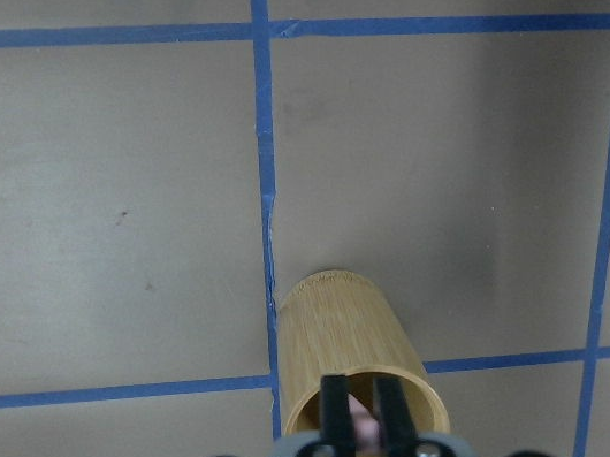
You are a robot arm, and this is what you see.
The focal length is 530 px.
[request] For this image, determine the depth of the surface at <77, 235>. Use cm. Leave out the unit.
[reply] 34.9
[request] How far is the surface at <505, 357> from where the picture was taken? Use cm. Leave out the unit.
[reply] 39.6
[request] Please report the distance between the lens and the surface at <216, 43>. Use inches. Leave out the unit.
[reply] 12.6
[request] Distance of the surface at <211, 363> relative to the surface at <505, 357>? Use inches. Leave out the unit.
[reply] 8.5
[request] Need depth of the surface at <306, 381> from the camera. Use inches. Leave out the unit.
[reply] 10.1
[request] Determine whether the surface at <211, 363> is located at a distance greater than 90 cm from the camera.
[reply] no
